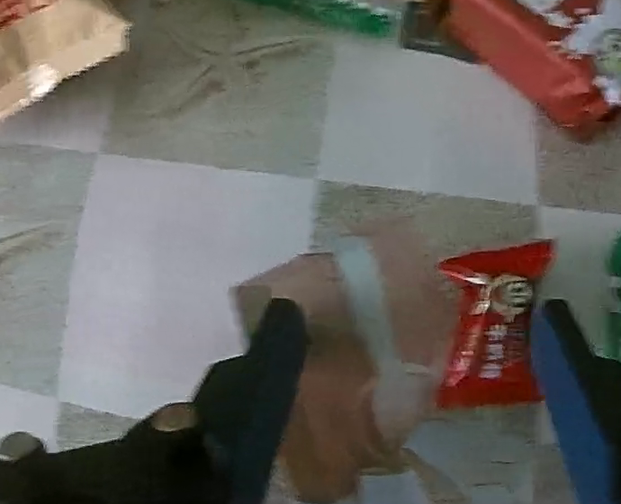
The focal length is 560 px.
**Where in the image do you see an orange-printed bag, and how far from the camera (in cm)? It may not be in the frame, in which case answer "None".**
(12, 13), 12 cm

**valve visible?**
No.

**Does the gap between the lens and the point at (440, 295) exceed 30 cm?**
No.

**Taking depth into account, what's the distance between the point at (423, 286) and the point at (48, 321)? No need to be exact.**
The point at (423, 286) and the point at (48, 321) sit about 10 cm from each other.

